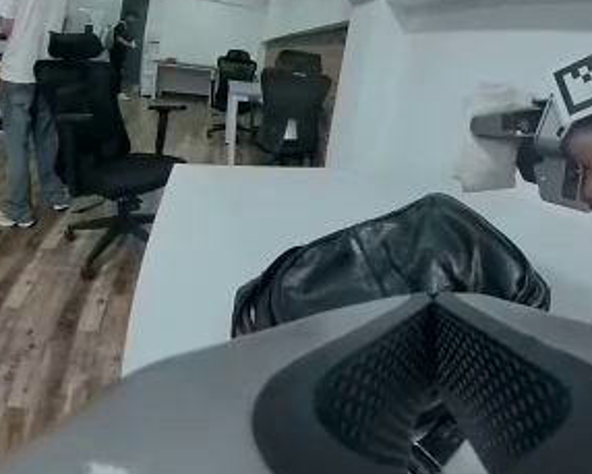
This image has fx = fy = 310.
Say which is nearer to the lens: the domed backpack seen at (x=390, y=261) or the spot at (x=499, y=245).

Measured from the camera, the closer of the domed backpack seen at (x=390, y=261) and the spot at (x=499, y=245) is the spot at (x=499, y=245).

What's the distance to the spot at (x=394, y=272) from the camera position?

In this image, the depth of the spot at (x=394, y=272) is roughly 393 mm.

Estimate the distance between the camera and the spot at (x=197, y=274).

Along the camera's viewing axis, the spot at (x=197, y=274) is 495 mm out.

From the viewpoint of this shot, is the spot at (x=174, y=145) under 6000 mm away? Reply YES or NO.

YES

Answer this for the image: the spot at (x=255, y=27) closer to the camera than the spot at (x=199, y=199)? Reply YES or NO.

NO

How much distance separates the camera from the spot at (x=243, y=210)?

The spot at (x=243, y=210) sits 678 mm from the camera.

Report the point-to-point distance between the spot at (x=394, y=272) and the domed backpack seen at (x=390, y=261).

The distance of the spot at (x=394, y=272) from the domed backpack seen at (x=390, y=261) is about 20 mm.

